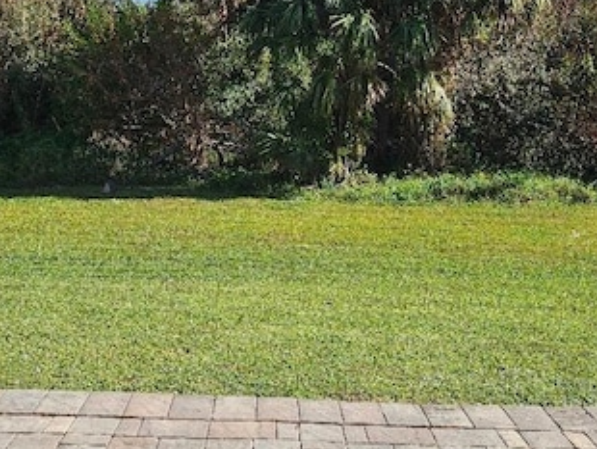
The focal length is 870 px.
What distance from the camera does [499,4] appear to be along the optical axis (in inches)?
440

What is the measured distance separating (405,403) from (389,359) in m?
0.63

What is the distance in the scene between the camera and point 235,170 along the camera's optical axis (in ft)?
41.3

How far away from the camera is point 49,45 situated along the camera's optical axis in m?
13.8

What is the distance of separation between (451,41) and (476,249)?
480 centimetres

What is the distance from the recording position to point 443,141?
1197 centimetres

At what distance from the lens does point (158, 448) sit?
339 centimetres

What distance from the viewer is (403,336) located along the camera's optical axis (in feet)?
16.4

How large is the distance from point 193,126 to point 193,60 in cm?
94

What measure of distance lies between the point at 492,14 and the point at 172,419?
353 inches

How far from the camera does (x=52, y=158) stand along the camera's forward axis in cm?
1255

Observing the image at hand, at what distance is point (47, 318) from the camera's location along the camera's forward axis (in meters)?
5.21

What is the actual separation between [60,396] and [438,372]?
1.80 meters

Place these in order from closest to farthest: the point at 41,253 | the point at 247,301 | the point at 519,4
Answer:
the point at 247,301
the point at 41,253
the point at 519,4

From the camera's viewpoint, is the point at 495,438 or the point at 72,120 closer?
the point at 495,438

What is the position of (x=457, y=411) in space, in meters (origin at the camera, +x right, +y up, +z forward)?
(0.70, -0.82, 3.85)

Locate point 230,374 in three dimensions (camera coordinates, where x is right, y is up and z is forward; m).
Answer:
(-0.33, -0.72, 4.26)

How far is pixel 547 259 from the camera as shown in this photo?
7.42m

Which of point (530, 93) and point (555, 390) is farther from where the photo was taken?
point (530, 93)

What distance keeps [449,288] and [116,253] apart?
277 cm

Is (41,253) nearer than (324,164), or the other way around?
(41,253)

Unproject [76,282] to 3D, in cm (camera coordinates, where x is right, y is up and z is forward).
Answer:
(-156, -40, 618)

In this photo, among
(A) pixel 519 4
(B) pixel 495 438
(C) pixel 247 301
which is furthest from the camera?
(A) pixel 519 4
